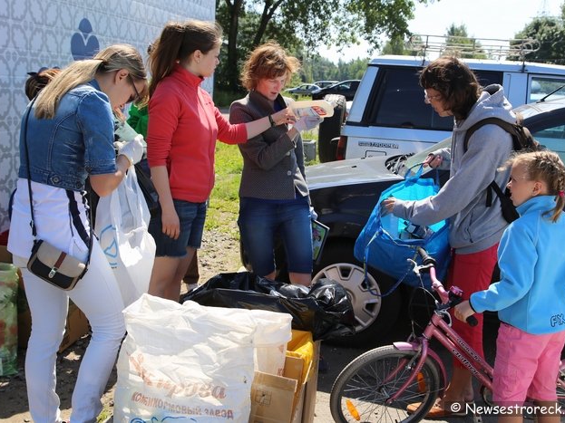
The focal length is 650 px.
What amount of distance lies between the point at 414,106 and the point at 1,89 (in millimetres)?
4184

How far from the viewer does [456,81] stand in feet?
10.8

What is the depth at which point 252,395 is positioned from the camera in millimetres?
2581

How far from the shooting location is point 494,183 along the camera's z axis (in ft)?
10.8

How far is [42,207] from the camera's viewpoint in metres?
2.57

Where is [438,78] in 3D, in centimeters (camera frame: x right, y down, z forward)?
(79, -67, 330)

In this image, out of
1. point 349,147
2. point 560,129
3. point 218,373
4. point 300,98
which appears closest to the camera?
point 218,373

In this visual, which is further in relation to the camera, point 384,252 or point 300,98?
point 300,98

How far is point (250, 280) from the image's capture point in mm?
3384

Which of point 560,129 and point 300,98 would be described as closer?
point 560,129

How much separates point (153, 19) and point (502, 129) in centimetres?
479

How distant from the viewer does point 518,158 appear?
284 centimetres

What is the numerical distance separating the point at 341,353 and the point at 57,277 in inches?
92.2

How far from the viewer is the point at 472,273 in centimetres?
343

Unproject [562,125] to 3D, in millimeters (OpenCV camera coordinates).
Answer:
(1812, -557, 4238)

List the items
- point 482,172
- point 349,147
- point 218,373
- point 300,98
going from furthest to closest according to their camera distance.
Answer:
point 300,98
point 349,147
point 482,172
point 218,373

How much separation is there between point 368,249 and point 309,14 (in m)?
35.7

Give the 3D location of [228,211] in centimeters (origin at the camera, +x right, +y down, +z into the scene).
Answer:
(-71, 0, 850)

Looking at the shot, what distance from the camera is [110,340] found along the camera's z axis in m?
2.81

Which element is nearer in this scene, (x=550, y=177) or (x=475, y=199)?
(x=550, y=177)

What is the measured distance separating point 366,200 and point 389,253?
2.45 feet

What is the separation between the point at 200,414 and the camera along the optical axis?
2.40 meters

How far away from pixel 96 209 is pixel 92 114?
626mm
